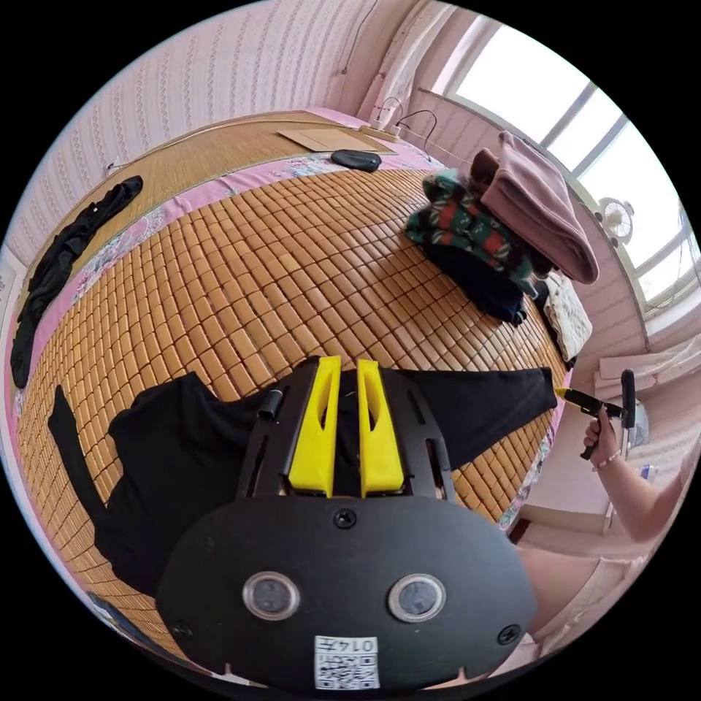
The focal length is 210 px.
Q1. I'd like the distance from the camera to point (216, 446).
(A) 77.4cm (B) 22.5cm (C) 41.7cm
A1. B

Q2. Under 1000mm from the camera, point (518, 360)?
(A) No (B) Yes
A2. B

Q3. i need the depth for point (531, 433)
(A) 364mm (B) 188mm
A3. A

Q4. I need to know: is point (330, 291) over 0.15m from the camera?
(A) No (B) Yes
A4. B

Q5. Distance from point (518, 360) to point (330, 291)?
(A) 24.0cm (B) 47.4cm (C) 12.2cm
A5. B

